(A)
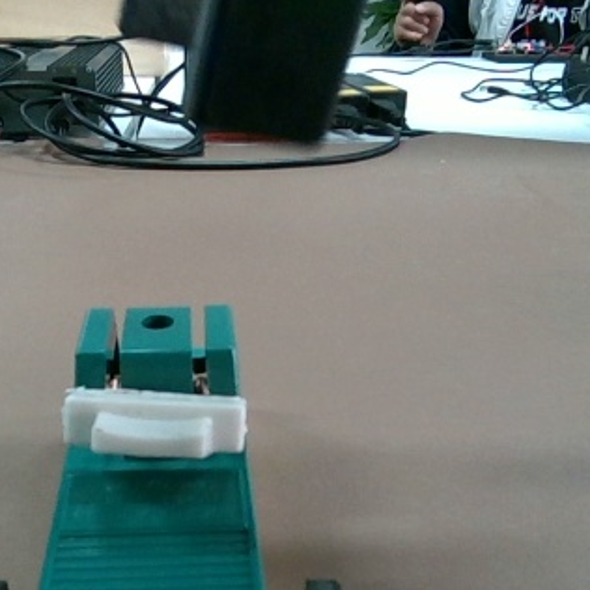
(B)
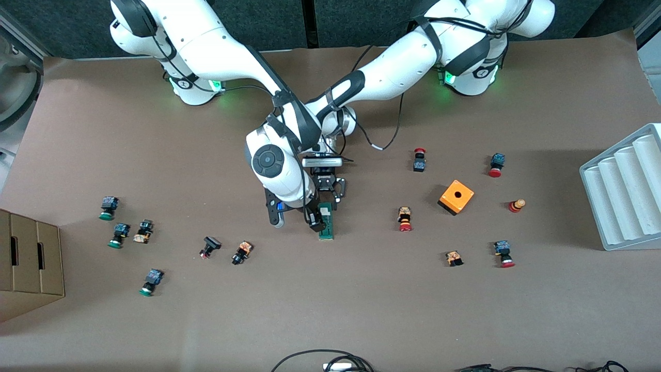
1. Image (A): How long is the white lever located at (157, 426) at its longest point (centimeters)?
Roughly 3.8cm.
